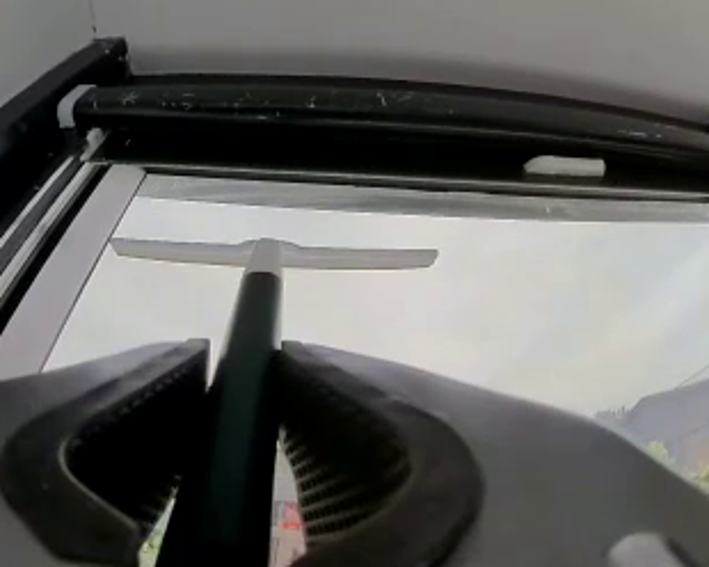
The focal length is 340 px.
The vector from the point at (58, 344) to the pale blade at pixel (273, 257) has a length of 17.4cm.
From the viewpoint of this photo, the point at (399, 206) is 33.2cm away.
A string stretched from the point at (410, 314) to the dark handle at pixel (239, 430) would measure 20.1cm.
